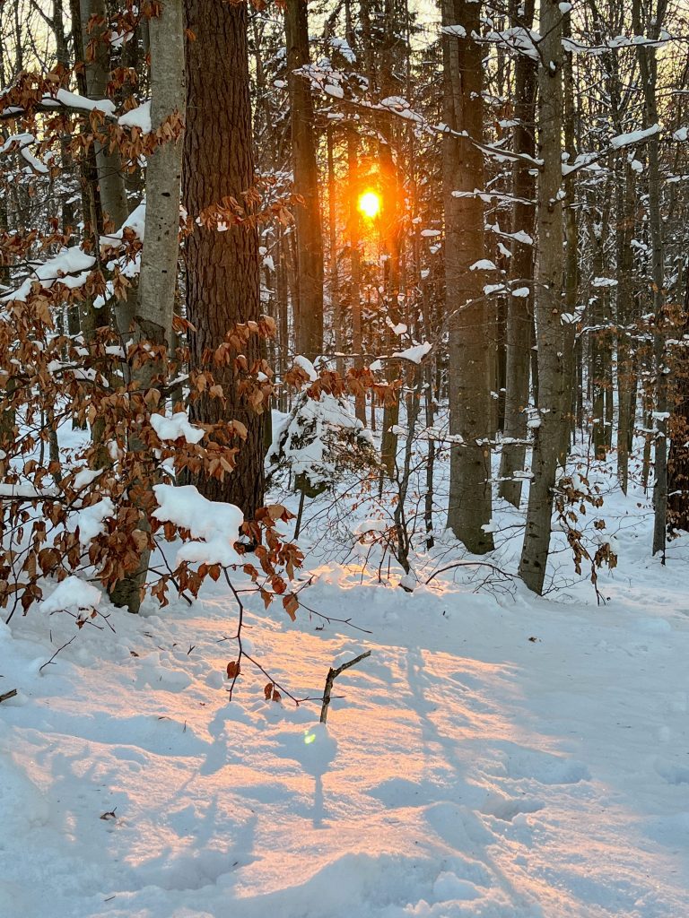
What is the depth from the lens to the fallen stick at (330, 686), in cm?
328.6
